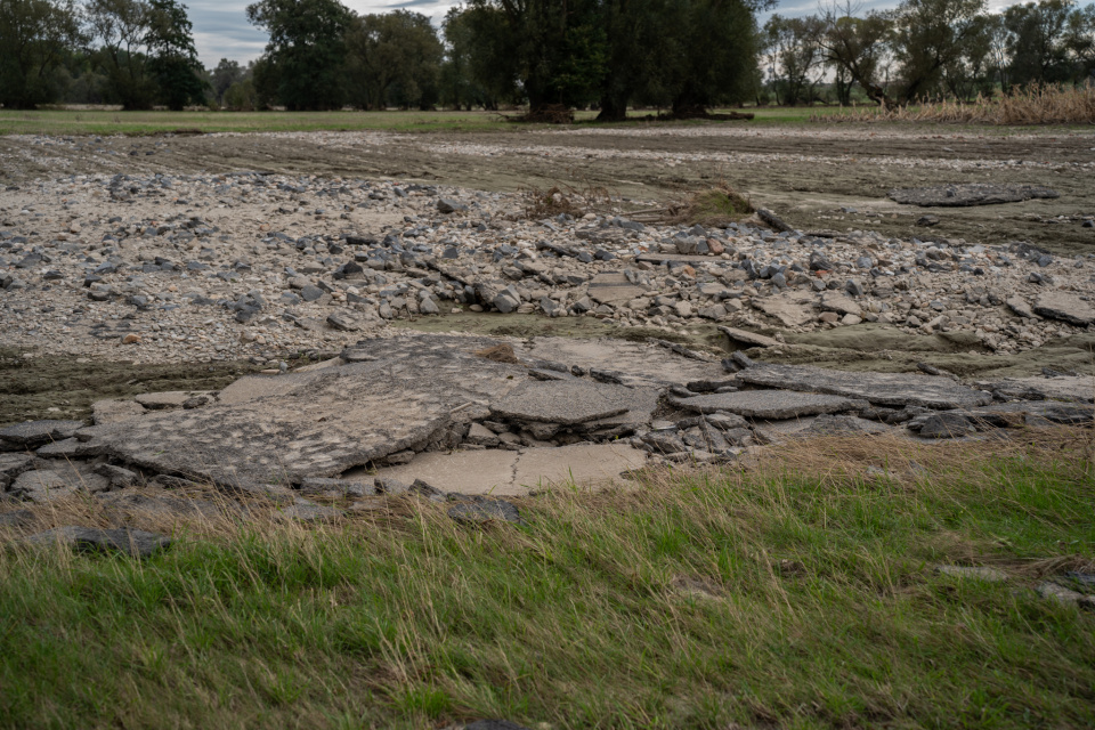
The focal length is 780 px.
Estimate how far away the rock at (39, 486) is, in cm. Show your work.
Opposite edges: (11, 488), (74, 488)
True span ≈ 33.0 cm
Span in pixels = 74 - 11 = 63 px
Depth = focal length · true span / span in pixels = 780 · 33.0 / 63 = 408.6 cm
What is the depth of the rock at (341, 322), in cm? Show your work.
Opposite edges: (327, 316), (359, 329)
True span ≈ 32.5 cm
Span in pixels = √((359 - 327)² + (329 - 316)²) = 35 px
Depth = focal length · true span / span in pixels = 780 · 32.5 / 35 = 724.3 cm
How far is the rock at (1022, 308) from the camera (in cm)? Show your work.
Opposite edges: (1011, 296), (1034, 316)
True span ≈ 30.1 cm
Span in pixels = √((1034 - 1011)² + (316 - 296)²) = 30 px
Depth = focal length · true span / span in pixels = 780 · 30.1 / 30 = 782.6 cm
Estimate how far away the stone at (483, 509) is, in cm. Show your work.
Opposite edges: (448, 509), (518, 511)
True span ≈ 30.3 cm
Span in pixels = √((518 - 448)² + (511 - 509)²) = 70 px
Depth = focal length · true span / span in pixels = 780 · 30.3 / 70 = 337.6 cm
